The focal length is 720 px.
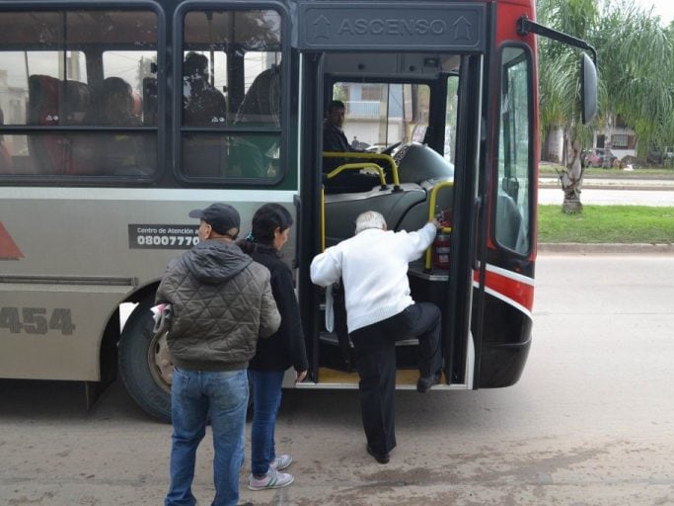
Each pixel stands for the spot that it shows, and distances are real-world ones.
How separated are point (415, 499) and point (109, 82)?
305 centimetres

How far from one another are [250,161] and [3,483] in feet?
7.61

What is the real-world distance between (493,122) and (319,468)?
233 centimetres

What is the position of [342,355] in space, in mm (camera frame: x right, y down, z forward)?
(39, 663, 4684)

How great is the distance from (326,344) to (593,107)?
2.21 meters

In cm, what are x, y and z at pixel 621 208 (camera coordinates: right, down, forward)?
(676, -107, 1706)

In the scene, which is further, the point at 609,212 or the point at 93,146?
the point at 609,212

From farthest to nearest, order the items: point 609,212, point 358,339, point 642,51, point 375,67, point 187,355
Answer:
1. point 609,212
2. point 642,51
3. point 375,67
4. point 358,339
5. point 187,355

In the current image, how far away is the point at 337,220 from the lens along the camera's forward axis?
559 centimetres

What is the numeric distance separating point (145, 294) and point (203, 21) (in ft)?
5.72

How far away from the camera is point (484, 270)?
445 cm

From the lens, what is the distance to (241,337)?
125 inches

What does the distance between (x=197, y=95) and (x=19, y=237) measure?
56.4 inches

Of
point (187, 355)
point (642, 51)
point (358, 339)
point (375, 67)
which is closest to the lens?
point (187, 355)

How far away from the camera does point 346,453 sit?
14.7 feet

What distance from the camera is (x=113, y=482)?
4.08 meters

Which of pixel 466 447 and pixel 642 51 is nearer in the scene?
pixel 466 447

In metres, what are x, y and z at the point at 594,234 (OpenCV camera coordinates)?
(4.73, -0.33, 13.16)

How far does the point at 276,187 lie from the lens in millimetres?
4467

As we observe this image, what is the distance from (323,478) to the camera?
13.6 ft

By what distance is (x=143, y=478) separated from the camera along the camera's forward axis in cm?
413

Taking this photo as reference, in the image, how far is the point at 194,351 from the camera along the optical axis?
3.15m

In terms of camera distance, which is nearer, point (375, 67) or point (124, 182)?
point (124, 182)
